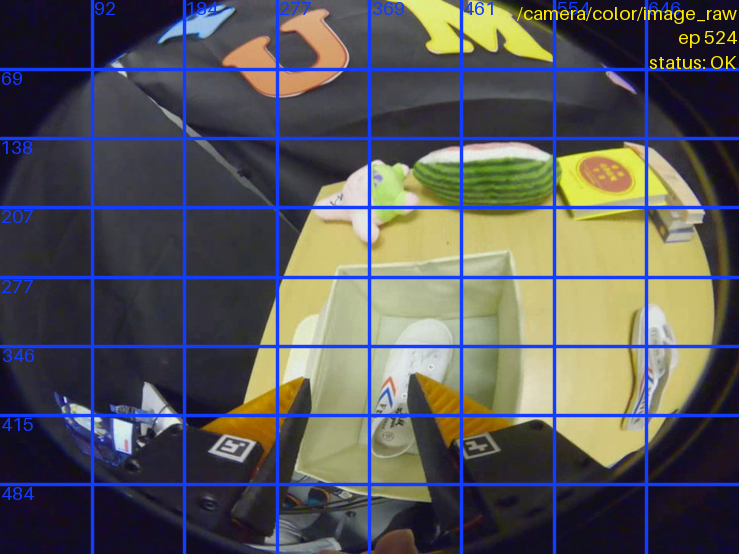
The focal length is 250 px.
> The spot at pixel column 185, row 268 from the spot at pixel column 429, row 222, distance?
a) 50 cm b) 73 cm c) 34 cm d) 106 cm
b
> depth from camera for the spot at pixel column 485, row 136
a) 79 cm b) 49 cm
b
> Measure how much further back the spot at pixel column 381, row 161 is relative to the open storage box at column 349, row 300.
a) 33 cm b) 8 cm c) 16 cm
a
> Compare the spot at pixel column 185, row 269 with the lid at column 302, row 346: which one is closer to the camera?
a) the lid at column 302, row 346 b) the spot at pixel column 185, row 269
a
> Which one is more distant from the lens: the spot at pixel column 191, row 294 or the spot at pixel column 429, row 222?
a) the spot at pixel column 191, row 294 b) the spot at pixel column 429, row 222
a
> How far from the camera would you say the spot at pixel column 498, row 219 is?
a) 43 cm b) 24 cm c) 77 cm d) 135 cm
a
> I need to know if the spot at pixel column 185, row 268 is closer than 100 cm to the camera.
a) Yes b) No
a
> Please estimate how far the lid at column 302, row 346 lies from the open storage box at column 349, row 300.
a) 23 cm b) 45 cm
a
